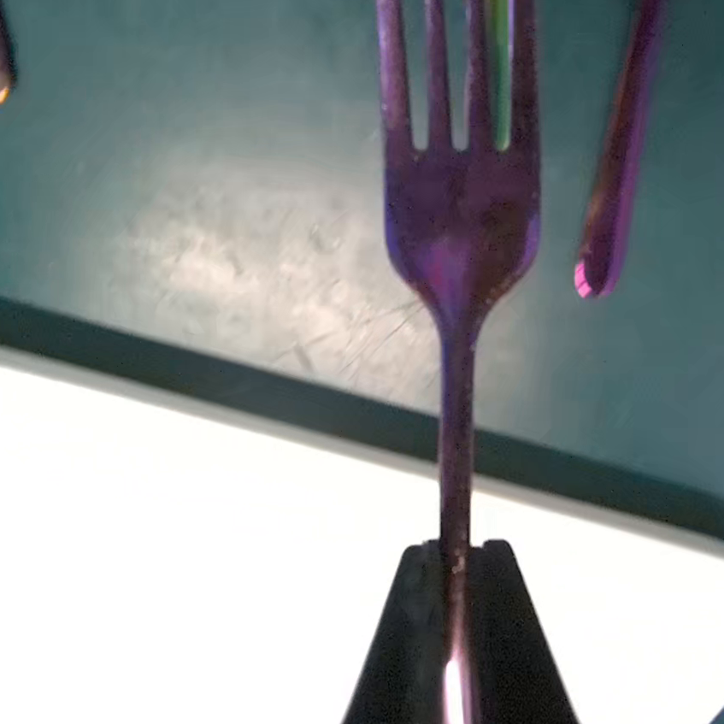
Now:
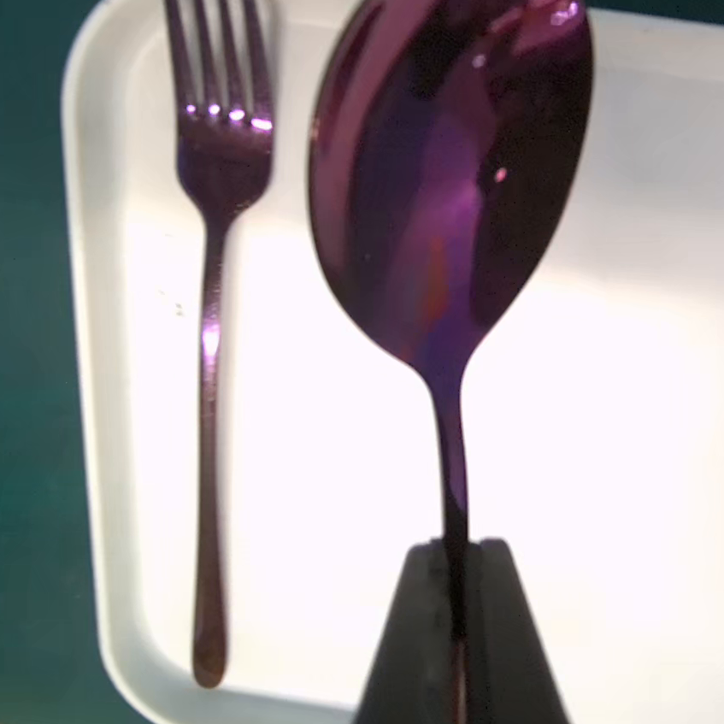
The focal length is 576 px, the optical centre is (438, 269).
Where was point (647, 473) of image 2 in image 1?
[317, 669]
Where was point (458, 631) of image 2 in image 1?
on the gripper
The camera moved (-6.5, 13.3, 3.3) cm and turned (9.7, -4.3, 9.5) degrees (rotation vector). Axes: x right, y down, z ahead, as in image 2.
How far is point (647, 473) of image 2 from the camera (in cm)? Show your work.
Same point in image 1: (317, 669)
Lens distortion: small, but non-square pixels can throw off triangulation
Depth by eye ≈ 16.8 cm
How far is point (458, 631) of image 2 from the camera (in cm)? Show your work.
Same point in image 1: it moves with the camera, so can't triangulate
Depth by eye ≈ 7.6 cm
